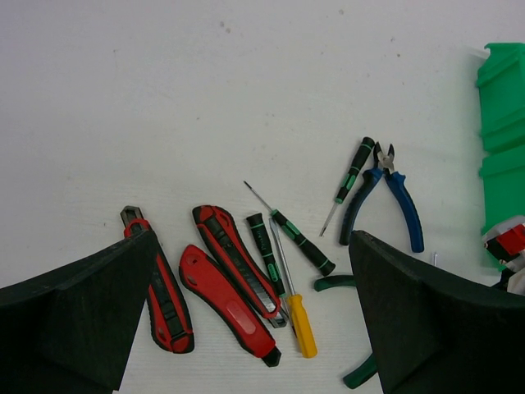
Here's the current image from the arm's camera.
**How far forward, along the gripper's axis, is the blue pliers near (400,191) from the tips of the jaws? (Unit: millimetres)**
186 mm in the pointing direction.

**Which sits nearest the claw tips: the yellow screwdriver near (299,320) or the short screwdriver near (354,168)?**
Pretty sure it's the yellow screwdriver.

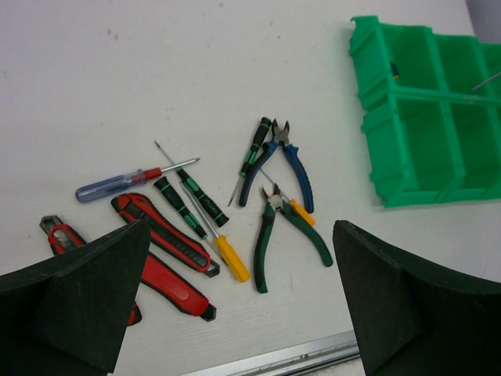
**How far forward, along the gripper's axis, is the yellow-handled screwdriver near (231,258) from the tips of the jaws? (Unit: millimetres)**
104 mm in the pointing direction.

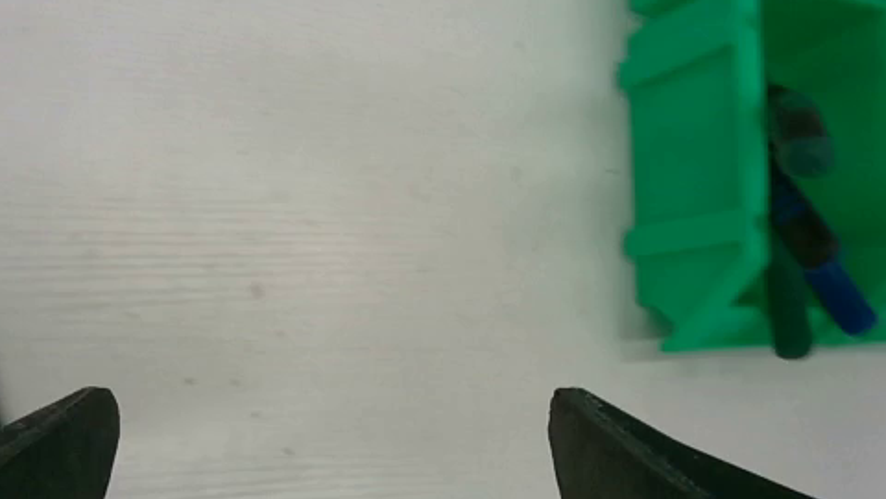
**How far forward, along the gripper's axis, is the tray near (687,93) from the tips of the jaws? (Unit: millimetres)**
220 mm in the pointing direction.

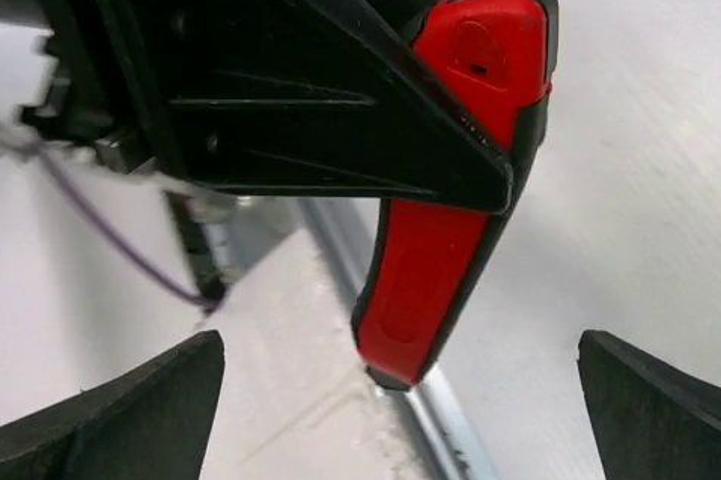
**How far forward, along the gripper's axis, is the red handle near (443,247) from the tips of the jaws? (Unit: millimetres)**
21 mm in the pointing direction.

